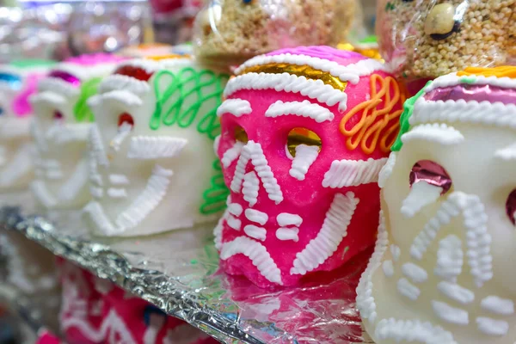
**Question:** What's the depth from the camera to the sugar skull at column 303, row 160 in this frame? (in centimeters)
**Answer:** Somewhere near 34.7 cm.

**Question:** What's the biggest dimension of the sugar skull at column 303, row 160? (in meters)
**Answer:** Maybe 0.105 m.

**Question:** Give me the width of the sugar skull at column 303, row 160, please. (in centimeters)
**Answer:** Around 6.9 cm across.

